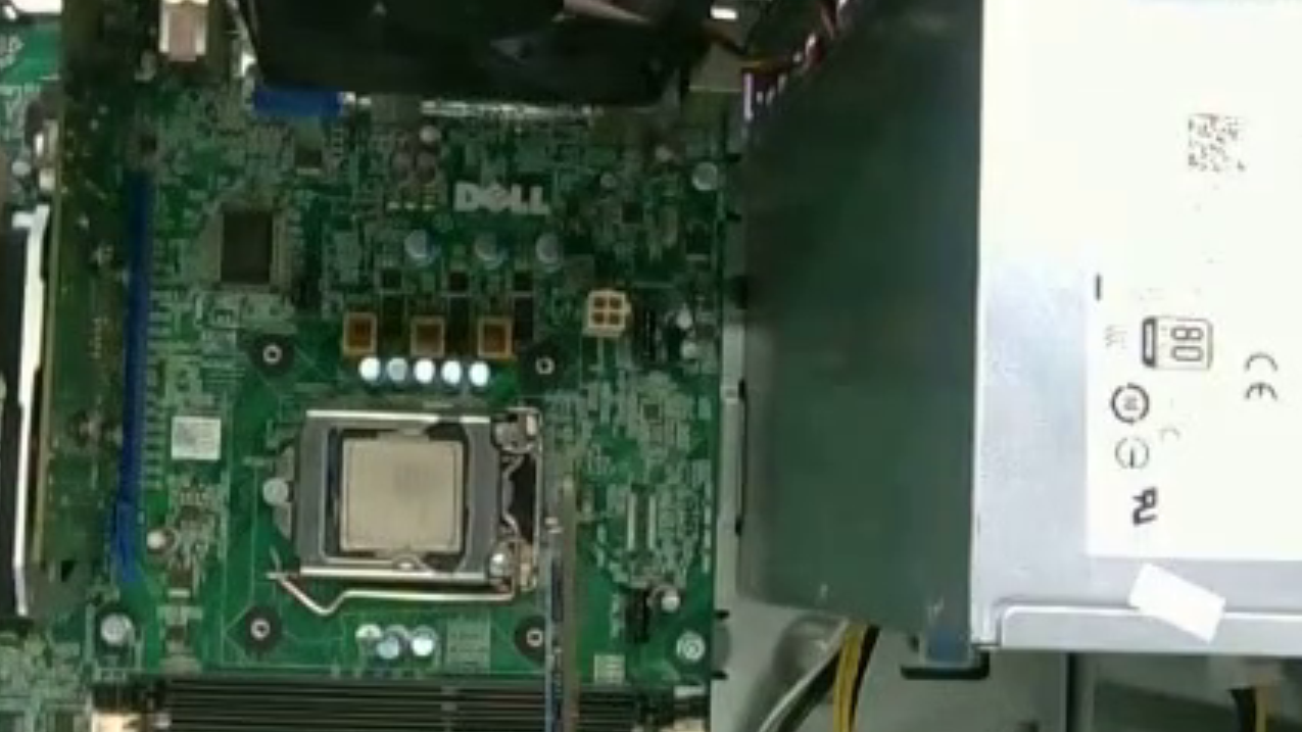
- From end to end, how long is the CPU socket? Answer in metres. Round it. Return JSON.
- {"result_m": 0.07}
- Give your best guess for how wide the CPU socket is. Answer in metres. Round it. Return JSON.
- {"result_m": 0.05}
- What's the range from the camera to the CPU socket? Answer in metres. Round it. Return JSON.
- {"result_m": 0.33}
